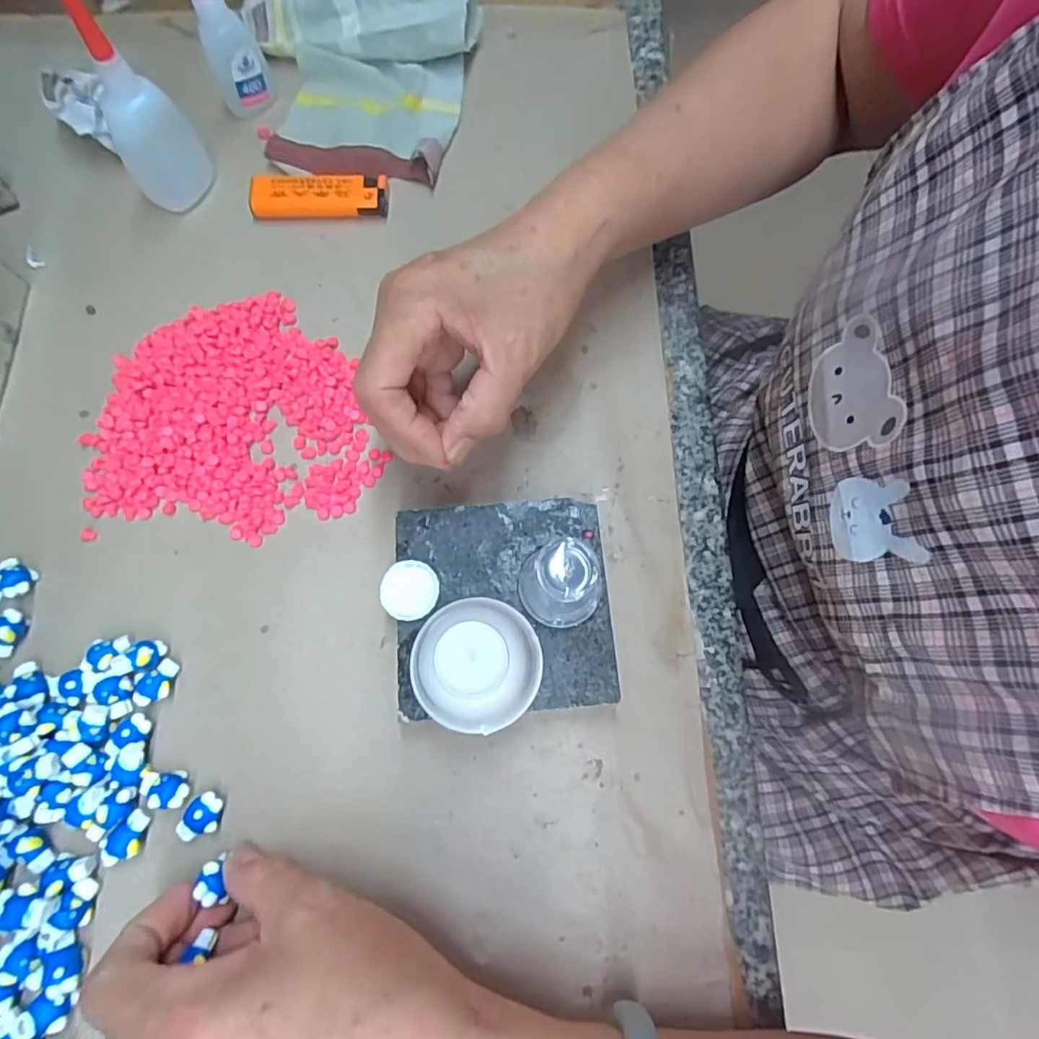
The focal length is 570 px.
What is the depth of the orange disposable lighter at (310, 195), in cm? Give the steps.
Opposite edges: (248, 197), (389, 197)
True size ≈ 8.4 cm
Size in the image = 389 - 248 = 141 px
Distance = focal length * true size / size in the image = 570 * 8.4 / 141 = 34.0 cm
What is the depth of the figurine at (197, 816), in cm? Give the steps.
Opposite edges: (218, 793), (181, 840)
True size ≈ 2.6 cm
Size in the image = sqrt((218 - 181)^2 + (840 - 793)^2) = 60 px
Distance = focal length * true size / size in the image = 570 * 2.6 / 60 = 24.7 cm
